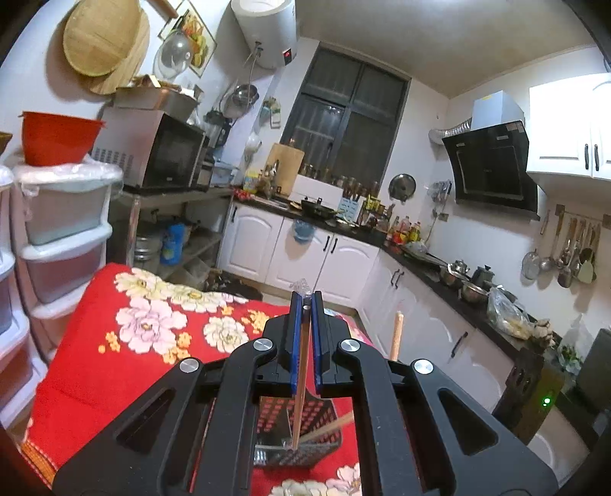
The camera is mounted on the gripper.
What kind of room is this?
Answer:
A home kitchen
Is the separation between the point at pixel (325, 431) and the camera under 10 cm? (yes/no)
Answer:
no
What is the depth value of the surface at (368, 429)?
Answer:
4.1 cm
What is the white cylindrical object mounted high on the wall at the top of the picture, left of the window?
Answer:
It looks like a water heater.
Of the surface at (366, 298) and the red floral cloth at pixel (126, 363), which is a longer way from the camera?
Answer:
the surface at (366, 298)
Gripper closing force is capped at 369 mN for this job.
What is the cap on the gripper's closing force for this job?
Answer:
The closing force is capped at 369 mN.
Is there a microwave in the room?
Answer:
Yes, there is a microwave on the left side.
